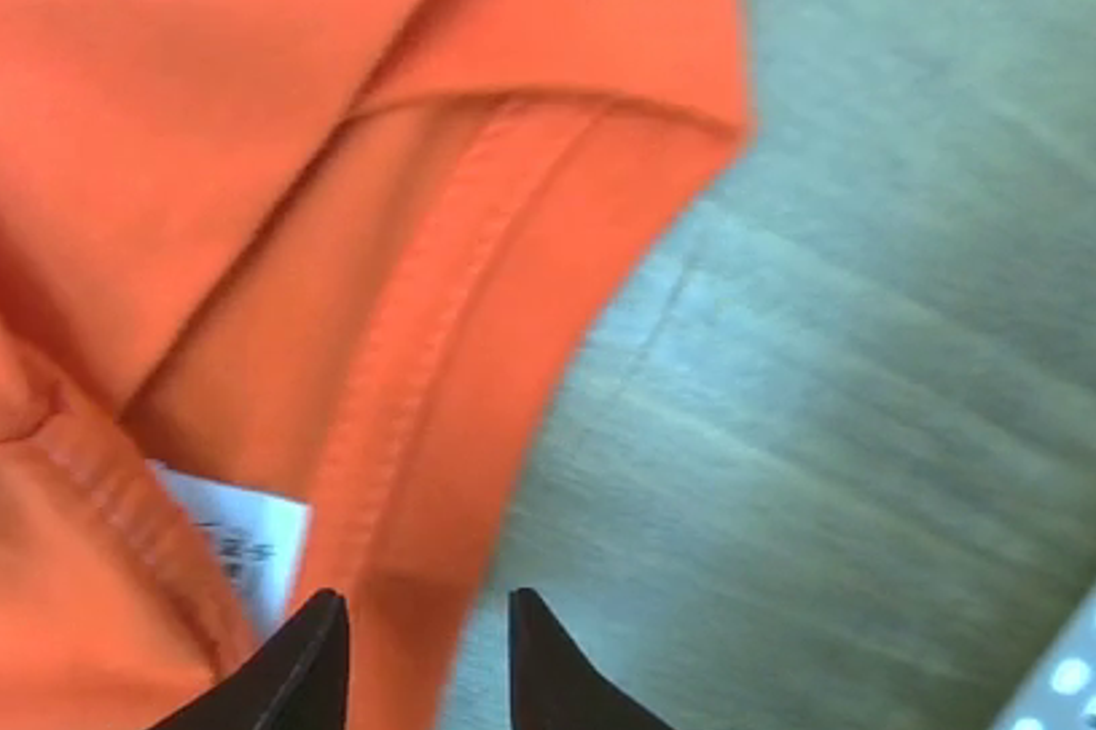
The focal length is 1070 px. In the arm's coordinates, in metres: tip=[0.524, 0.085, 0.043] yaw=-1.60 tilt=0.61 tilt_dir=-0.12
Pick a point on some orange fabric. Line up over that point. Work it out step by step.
Orange fabric: pixel (237, 154)
Spot straight below the gripper: (421, 572)
Error right in the image ≈ -0.025 m
Error up in the image ≈ 0.062 m
Image right, in the arm's axes = (cos(yaw), sin(yaw)) = (cos(-1.60), sin(-1.60)) = (-0.029, -1.000)
Image up, in the arm's axes = (-sin(yaw), cos(yaw)) = (1.000, -0.029)
Move = error right · image right + error up · image up = -0.025 · (-0.029, -1.000) + 0.062 · (1.000, -0.029) = (0.063, 0.023) m
New position = tip + move = (0.524, 0.085) + (0.063, 0.023) = (0.587, 0.108) m
Length of the move = √(0.063² + 0.023²) = 0.067 m
Lined up already (within 0.02 m)? 0.067 ≥ 0.02, so no
